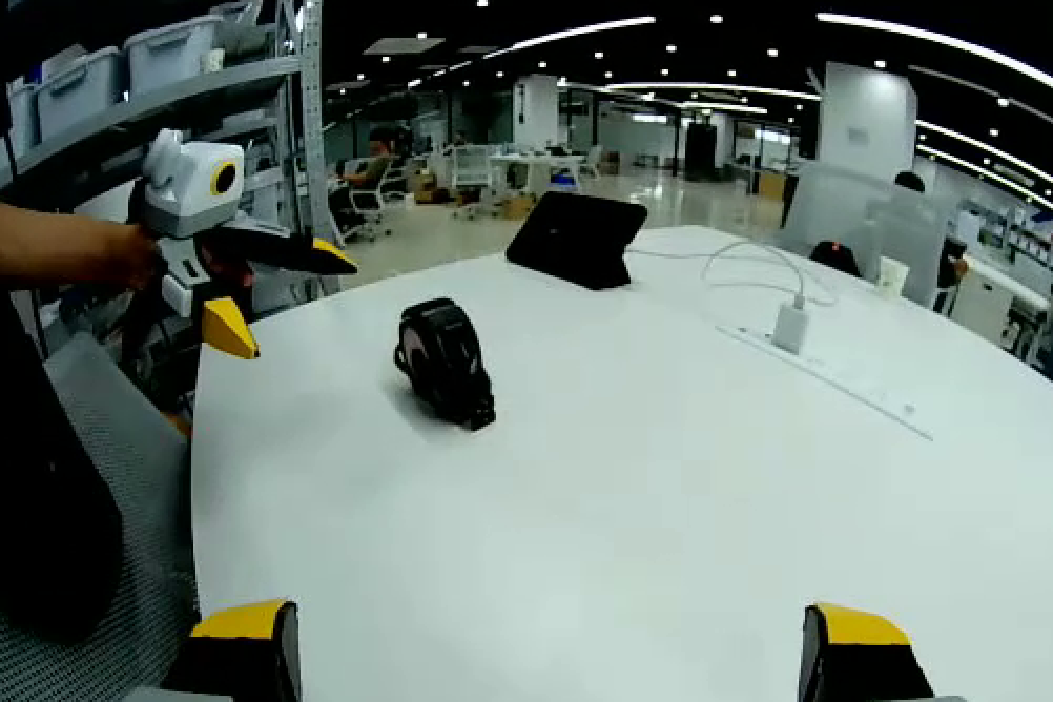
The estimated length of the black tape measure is 100 millimeters.
